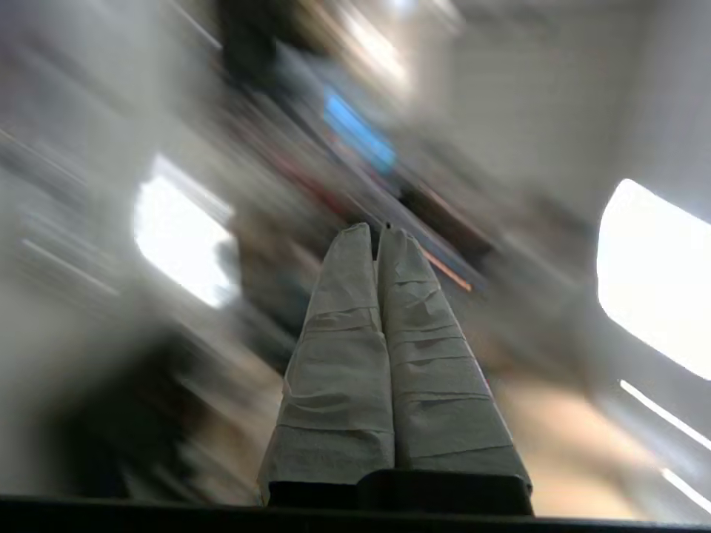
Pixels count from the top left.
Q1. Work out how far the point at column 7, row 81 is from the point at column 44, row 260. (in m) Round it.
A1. about 0.16 m

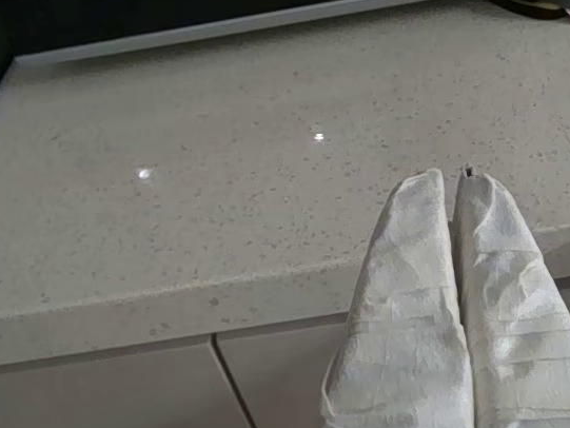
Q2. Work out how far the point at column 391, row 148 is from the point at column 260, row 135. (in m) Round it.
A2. about 0.09 m

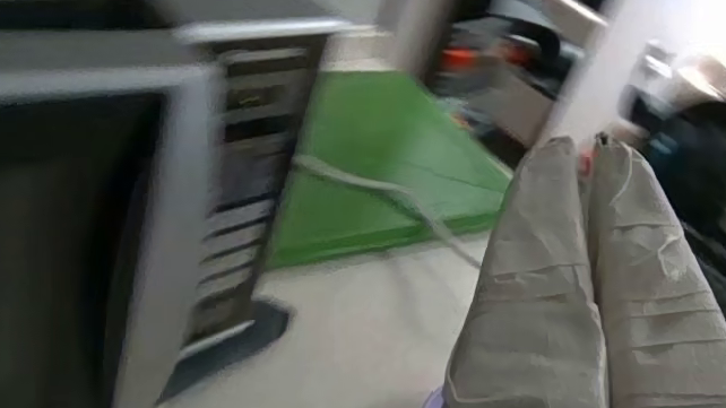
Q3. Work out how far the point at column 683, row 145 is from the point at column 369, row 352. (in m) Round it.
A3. about 0.82 m

